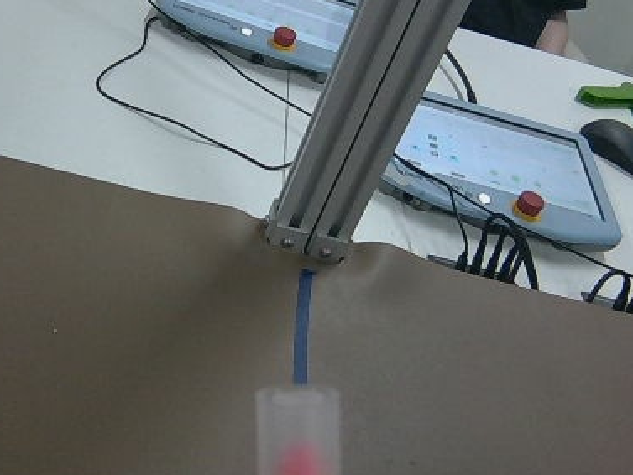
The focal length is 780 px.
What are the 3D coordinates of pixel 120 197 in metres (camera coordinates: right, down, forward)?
(-0.157, -0.032, 0.614)

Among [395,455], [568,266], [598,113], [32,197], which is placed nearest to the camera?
[395,455]

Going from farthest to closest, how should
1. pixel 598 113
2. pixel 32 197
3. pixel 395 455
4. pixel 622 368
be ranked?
pixel 598 113 > pixel 622 368 > pixel 32 197 > pixel 395 455

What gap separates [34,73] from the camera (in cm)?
85.9

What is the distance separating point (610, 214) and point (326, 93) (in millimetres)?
554

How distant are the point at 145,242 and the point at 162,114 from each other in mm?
329

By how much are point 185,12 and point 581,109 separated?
61.7cm

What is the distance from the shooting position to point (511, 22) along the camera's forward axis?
152.1 cm

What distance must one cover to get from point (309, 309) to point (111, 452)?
0.624 ft

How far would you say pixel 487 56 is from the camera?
1.242 metres

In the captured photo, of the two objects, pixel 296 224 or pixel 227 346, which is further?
pixel 296 224

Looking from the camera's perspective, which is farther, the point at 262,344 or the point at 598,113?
the point at 598,113

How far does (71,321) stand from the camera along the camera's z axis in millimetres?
519

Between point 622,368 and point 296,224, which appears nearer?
point 296,224

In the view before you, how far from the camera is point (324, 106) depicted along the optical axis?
0.538 meters

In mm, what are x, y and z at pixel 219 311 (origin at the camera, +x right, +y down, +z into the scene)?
(-71, 54, 567)

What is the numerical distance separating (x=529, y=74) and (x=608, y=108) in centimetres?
12.9

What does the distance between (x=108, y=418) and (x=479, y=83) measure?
854mm

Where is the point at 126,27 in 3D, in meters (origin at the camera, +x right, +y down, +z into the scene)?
(-0.247, -0.273, 0.983)

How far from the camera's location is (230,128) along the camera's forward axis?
90.4cm

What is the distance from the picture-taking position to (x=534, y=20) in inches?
61.08

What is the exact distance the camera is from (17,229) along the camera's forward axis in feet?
1.829

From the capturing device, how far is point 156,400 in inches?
19.73
